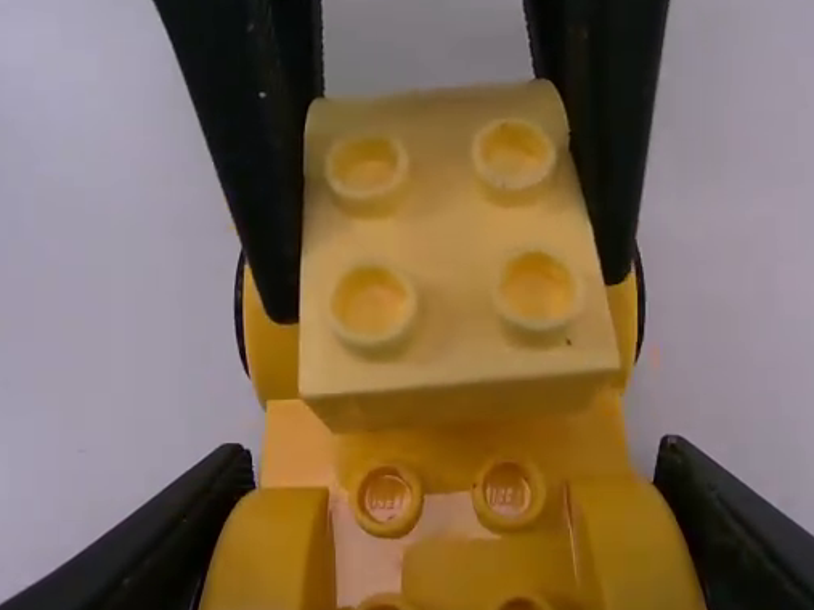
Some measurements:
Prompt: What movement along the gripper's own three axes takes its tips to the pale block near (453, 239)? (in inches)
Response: right: 0.0, up: 1.6, back: 0.2

